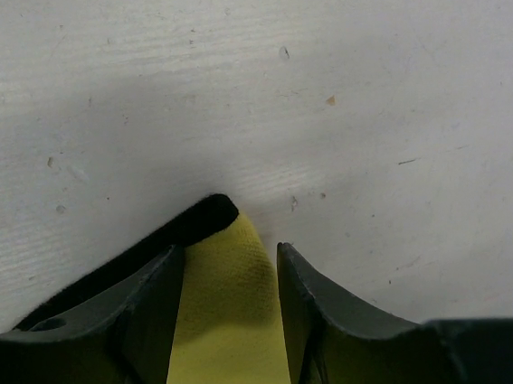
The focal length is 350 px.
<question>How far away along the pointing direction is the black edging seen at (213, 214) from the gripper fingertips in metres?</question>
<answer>0.012 meters</answer>
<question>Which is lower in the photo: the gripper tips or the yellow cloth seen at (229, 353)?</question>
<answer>The yellow cloth seen at (229, 353)</answer>
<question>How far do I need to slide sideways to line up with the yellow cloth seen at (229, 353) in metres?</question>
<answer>Left 0.002 meters</answer>
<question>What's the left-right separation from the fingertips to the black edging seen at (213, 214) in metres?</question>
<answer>Left 0.008 meters</answer>
